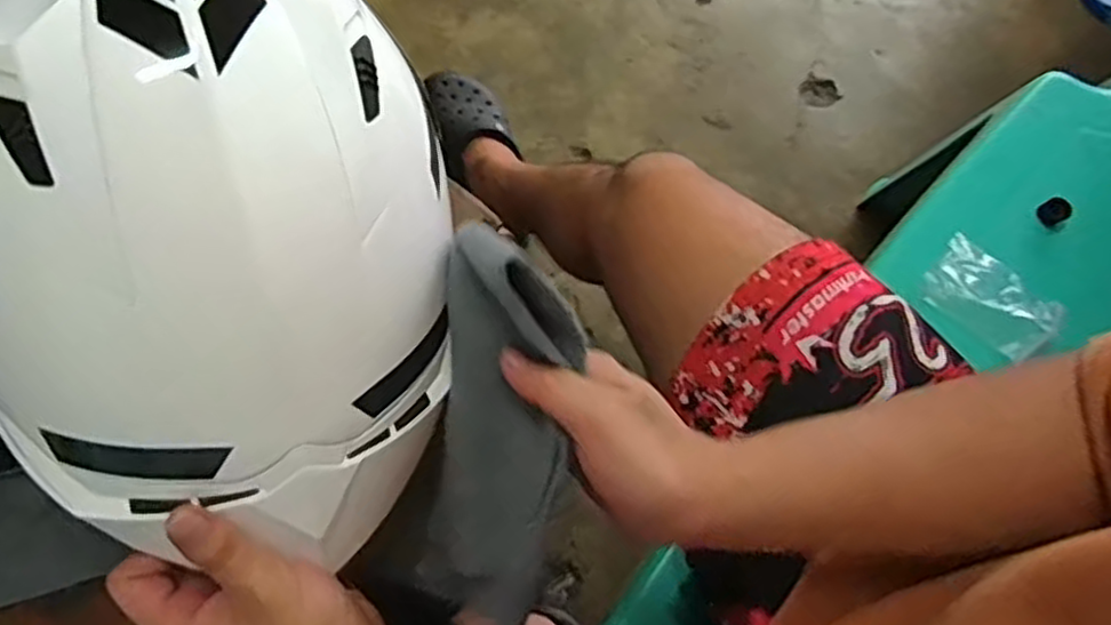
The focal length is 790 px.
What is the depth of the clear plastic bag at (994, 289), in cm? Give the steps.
Edges: (934, 264), (1049, 348)
Real size ≈ 11.9 cm
Size in pixels = √((1049 - 934)² + (348 - 264)²) = 142 px
Distance = focal length · real size / size in pixels = 790 · 11.9 / 142 = 66.2 cm
